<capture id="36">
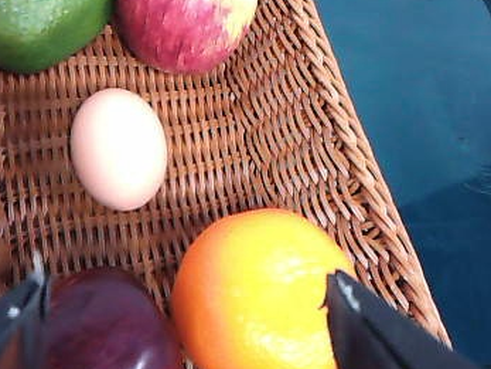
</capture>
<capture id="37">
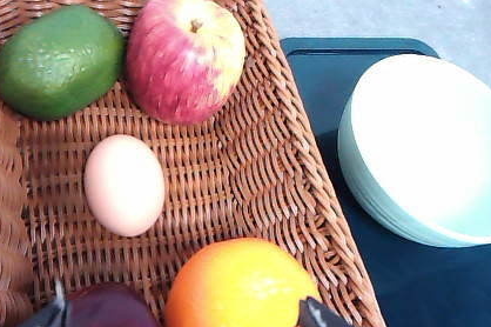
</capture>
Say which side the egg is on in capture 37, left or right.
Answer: Left.
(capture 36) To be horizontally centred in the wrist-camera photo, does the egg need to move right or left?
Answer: Right.
